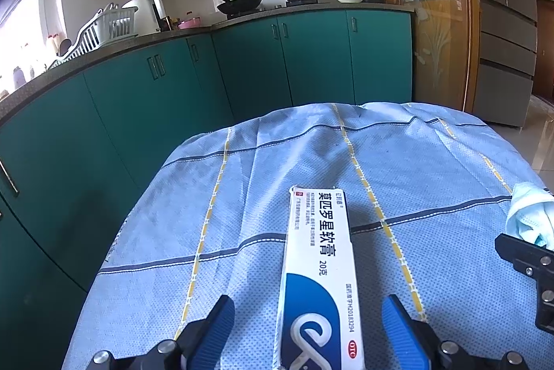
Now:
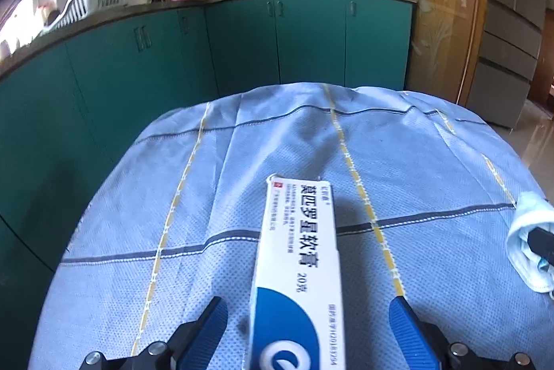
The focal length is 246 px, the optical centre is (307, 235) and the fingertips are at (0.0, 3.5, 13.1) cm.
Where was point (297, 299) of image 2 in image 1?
[319, 281]
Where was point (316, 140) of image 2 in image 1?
[329, 155]
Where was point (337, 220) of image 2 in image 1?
[350, 220]
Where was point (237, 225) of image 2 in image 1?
[266, 229]
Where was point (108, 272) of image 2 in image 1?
[149, 276]
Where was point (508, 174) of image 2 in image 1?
[507, 169]
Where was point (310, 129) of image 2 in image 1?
[323, 146]
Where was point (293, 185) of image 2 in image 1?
[312, 193]
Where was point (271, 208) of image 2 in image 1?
[295, 213]
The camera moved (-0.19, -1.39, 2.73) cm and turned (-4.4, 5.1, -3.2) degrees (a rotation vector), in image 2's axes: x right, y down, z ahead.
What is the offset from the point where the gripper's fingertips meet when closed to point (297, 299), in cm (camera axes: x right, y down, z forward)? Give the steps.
Same point in image 1: (319, 281)
Lens distortion: small
With the camera's turn undone = (319, 281) rotated by (4.4, -5.1, 3.2) degrees = (295, 262)
Parallax in y = 262 - 299 = -37 px
Pixels from centre = 262 - 235 = 27 px
Depth = (focal length * move down - pixels from centre * move ahead) / parallax = (246 * (-1.39) - 27 * 2.73) / (-37) = (-341.94 - 73.71) / (-37) = -415.65 / (-37) = 11.2 cm
Right of the camera = (x - centre x) * depth / focal length = (297 - 307) * 11.2 / 246 = -0.5 cm
Down from the camera = (y - centre y) * depth / focal length = (299 - 235) * 11.2 / 246 = 2.9 cm
From the fingertips = (right, down, depth) - fingertips = (-0.5, 2.9, 11.2) - (0.0, 3.5, 13.1) = (-0.5, -0.6, -1.9) cm
Would closing now pinch that exact spot? yes
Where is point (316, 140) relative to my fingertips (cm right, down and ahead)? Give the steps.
Same point in image 1: (329, 155)
Lens distortion: small
With the camera's turn undone = (329, 155) rotated by (4.4, -5.1, 3.2) degrees = (312, 135)
Parallax in y = 135 - 140 = -5 px, too small to triangulate
Depth by eye: about 21.3 cm
Right of the camera: about 0.8 cm
Down from the camera: about -8.7 cm
From the fingertips = (right, down, depth) - fingertips = (0.8, -8.7, 21.3) - (0.0, 3.5, 13.1) = (0.8, -12.2, 8.2) cm
Would closing now pinch that exact spot? no
